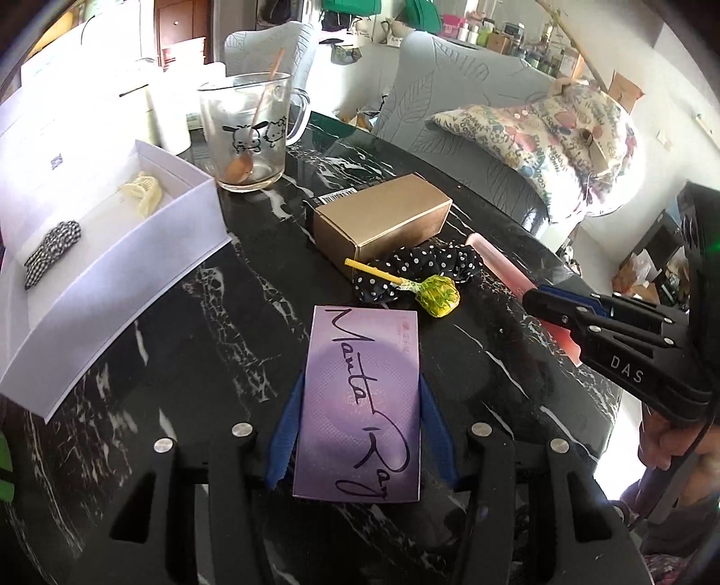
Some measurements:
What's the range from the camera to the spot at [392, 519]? 10.7 cm
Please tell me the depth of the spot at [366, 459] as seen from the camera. 9.7 cm
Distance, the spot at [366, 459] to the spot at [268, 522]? 6.5 cm
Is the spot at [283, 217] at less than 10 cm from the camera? no
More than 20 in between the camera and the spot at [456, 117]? no
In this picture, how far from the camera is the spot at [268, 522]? 9.9 cm
